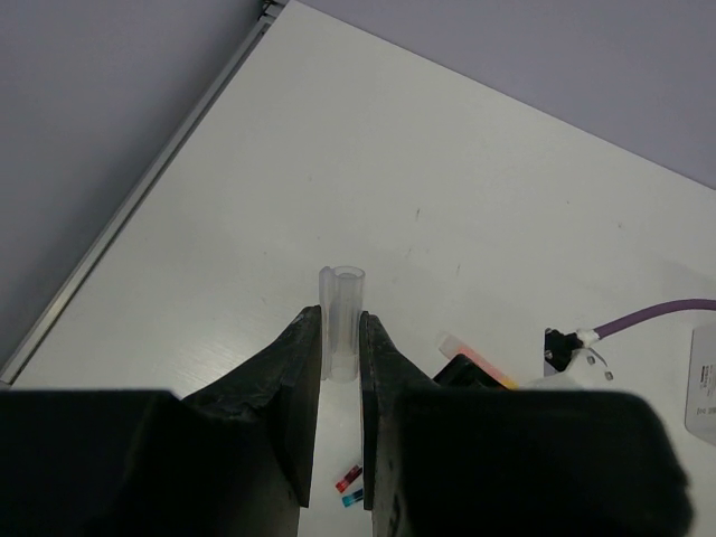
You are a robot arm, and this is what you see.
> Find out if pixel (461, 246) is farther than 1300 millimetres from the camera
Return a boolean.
False
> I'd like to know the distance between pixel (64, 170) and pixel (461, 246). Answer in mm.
Approximately 439 millimetres
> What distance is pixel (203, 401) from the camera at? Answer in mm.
Approximately 74 millimetres
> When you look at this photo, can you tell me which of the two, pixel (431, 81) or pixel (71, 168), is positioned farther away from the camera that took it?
Pixel (431, 81)
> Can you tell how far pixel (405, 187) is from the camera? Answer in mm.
Approximately 569 millimetres
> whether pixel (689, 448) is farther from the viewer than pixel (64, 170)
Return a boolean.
True
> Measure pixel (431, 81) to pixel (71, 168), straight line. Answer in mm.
Approximately 484 millimetres
